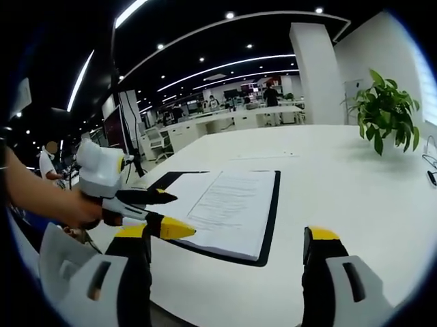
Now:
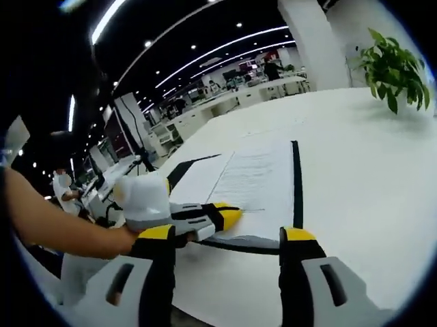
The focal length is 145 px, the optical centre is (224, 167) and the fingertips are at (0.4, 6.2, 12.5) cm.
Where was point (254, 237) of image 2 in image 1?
[228, 249]
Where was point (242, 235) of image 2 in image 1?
[217, 245]
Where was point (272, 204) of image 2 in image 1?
[248, 224]
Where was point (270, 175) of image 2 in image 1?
[250, 198]
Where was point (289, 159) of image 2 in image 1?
[270, 187]
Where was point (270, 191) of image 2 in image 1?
[248, 212]
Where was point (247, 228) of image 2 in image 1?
[222, 240]
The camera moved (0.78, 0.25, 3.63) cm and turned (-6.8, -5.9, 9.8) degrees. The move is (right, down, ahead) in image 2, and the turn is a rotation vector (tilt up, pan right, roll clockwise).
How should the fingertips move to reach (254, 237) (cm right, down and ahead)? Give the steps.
In image 1: (228, 249)
Lens distortion: too large to triangulate
Depth by eye ≈ 19.3 cm
Right of the camera ≈ 4.5 cm
Down from the camera ≈ 10.5 cm
From the fingertips = (right, down, depth) - fingertips = (4.5, 10.5, 19.3) - (0.4, 6.2, 12.5) = (4.1, 4.3, 6.8) cm
Would closing now pinch that exact spot? no
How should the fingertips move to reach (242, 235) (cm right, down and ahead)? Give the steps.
In image 1: (217, 245)
Lens distortion: too large to triangulate
Depth by eye ≈ 20.7 cm
Right of the camera ≈ 2.8 cm
Down from the camera ≈ 10.7 cm
From the fingertips = (right, down, depth) - fingertips = (2.8, 10.7, 20.7) - (0.4, 6.2, 12.5) = (2.4, 4.5, 8.2) cm
Would closing now pinch that exact spot? no
